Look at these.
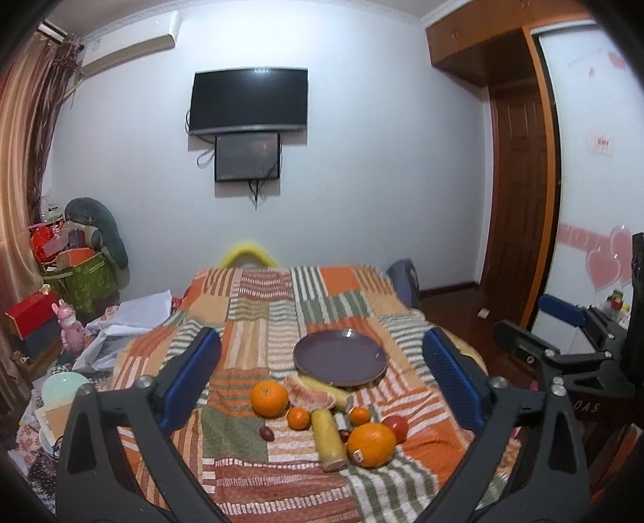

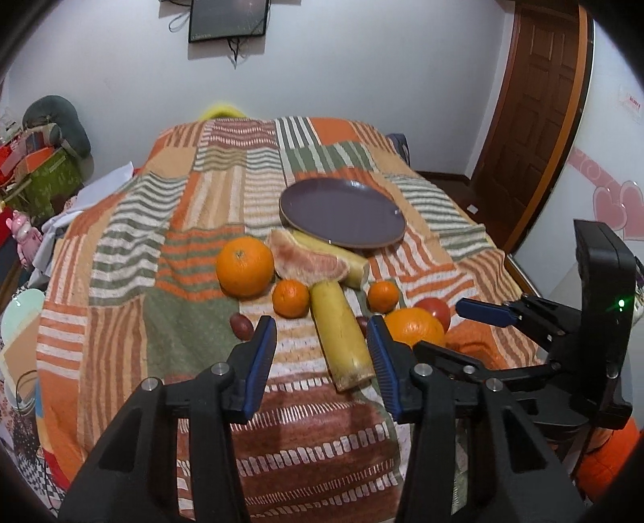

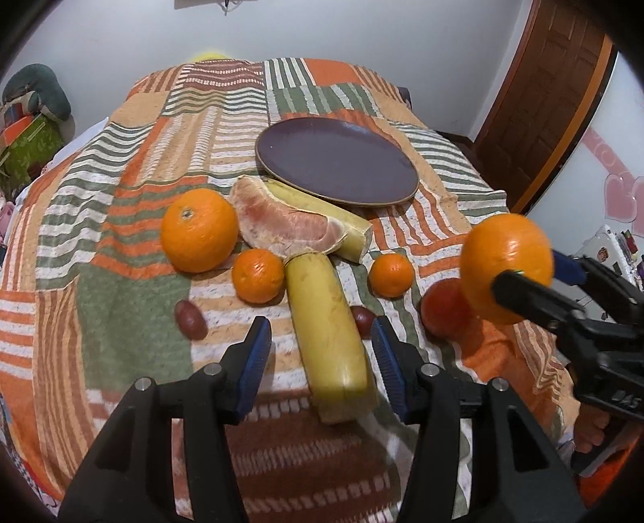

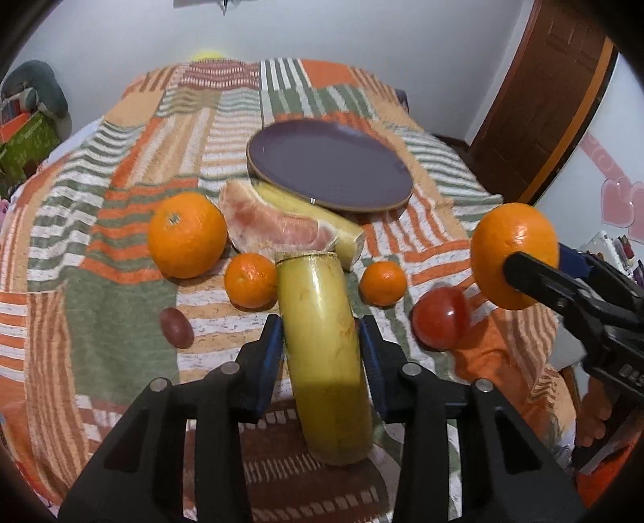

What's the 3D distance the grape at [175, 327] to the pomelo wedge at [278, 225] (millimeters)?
99 mm.
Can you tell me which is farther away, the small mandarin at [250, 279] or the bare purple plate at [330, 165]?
The bare purple plate.
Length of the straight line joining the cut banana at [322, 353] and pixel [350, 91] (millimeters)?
491 mm.
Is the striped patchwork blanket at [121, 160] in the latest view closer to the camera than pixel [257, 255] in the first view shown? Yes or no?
Yes.
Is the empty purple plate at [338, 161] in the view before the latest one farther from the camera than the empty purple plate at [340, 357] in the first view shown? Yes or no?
No.
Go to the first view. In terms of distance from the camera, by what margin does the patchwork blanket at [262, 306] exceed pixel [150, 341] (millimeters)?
252 mm.
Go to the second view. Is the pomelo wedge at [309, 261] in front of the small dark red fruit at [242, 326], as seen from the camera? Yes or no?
No.
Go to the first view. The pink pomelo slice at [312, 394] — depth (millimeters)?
360 mm.
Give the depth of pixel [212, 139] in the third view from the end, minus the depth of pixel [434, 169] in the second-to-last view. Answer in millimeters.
184 mm.
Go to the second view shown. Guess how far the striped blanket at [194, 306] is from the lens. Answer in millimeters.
231 mm.
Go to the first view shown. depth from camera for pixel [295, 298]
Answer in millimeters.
757 mm.
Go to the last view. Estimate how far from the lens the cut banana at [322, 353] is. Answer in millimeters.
101 mm.
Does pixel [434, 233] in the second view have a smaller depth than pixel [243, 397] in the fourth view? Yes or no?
No.
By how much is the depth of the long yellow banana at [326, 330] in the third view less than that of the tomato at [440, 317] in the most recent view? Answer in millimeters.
25 mm.
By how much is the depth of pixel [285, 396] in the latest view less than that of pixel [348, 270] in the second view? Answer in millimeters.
122 mm.
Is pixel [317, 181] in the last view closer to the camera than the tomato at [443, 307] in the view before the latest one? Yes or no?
No.
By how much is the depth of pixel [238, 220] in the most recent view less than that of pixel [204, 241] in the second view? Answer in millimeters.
112 mm.
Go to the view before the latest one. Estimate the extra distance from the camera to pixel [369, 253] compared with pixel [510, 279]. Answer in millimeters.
118 mm.
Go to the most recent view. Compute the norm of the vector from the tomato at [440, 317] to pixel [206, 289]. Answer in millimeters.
166 mm.
